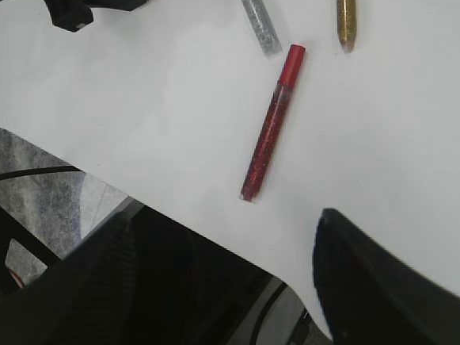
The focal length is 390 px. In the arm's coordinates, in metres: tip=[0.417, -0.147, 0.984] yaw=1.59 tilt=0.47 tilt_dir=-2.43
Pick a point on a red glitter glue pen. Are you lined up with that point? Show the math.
Red glitter glue pen: at (281, 99)
Where the gripper would land: (293, 153)
Gap right in the image ≈ -0.009 m
Gap up in the image ≈ 0.043 m
Image right, in the arm's axes = (cos(yaw), sin(yaw)) = (cos(1.59), sin(1.59)) = (-0.019, 1.000)
Image up, in the arm's axes = (-sin(yaw), cos(yaw)) = (-1.000, -0.019)
Move = gap right × image right + gap up × image up = -0.009 × (-0.019, 1.000) + 0.043 × (-1.000, -0.019) = (-0.043, -0.010) m
New position = tip + move = (0.417, -0.147) + (-0.043, -0.010) = (0.374, -0.157) m
Length of the move = √((-0.043)² + (-0.010)²) = 0.044 m
Lined up (within 0.02 m)? 0.044 ≥ 0.02, so no
